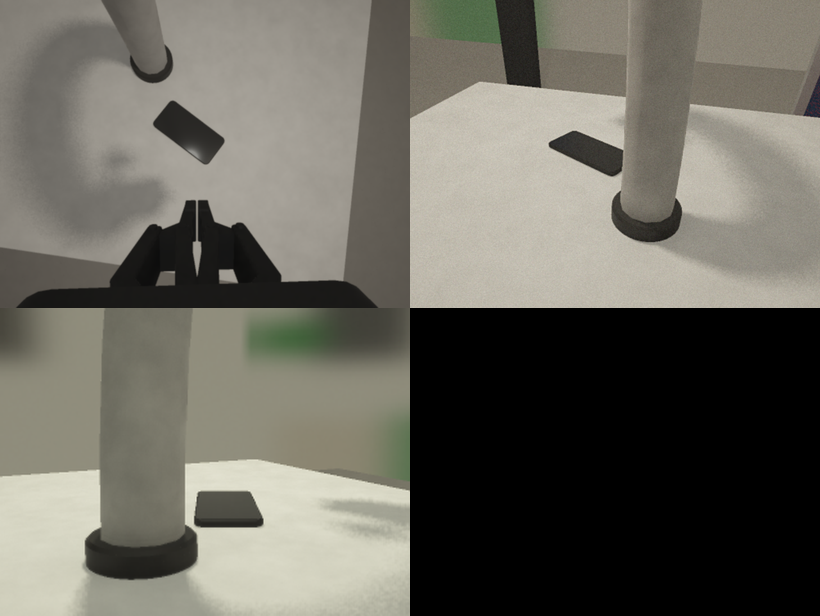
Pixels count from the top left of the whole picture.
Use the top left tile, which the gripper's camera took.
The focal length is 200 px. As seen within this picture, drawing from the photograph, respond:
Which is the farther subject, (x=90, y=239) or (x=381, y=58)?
(x=381, y=58)

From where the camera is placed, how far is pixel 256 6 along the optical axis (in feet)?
1.541

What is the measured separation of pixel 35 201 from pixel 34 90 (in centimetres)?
23.0

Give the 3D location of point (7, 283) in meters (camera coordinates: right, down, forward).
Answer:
(-1.142, 0.748, 1.144)

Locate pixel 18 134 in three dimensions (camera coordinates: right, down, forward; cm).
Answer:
(-38.2, -4.0, 40.5)

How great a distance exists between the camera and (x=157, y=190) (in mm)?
416

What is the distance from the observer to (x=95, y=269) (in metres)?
1.184

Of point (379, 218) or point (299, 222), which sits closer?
point (299, 222)

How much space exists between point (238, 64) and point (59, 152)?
43.2 cm

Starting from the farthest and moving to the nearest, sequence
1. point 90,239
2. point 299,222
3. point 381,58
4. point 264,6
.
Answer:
1. point 381,58
2. point 264,6
3. point 299,222
4. point 90,239

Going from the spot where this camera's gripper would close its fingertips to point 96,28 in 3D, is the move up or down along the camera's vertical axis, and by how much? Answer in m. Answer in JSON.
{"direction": "up", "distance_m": 0.322}

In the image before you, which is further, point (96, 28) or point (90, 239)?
point (96, 28)

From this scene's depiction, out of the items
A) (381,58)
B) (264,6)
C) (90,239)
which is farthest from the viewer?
(381,58)

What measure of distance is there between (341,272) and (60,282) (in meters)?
1.452

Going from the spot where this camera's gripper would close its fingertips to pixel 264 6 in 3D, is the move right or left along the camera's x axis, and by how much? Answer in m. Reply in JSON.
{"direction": "right", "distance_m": 0.149}

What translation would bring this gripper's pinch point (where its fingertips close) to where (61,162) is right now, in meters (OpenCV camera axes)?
(-0.290, -0.027, 0.260)

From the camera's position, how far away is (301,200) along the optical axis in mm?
437

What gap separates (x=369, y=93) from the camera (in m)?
1.419

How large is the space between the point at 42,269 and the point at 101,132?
1276 mm

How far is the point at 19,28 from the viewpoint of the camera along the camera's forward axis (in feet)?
1.392

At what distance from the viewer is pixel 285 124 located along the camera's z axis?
1.474 ft

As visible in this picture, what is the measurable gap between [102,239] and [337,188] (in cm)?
51.9

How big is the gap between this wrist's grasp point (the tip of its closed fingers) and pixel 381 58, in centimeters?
199.2

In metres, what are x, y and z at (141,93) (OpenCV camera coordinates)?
(-0.139, -0.131, 0.431)

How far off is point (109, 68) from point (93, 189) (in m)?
0.261

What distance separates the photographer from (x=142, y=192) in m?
0.413

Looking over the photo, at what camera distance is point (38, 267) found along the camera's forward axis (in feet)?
3.814
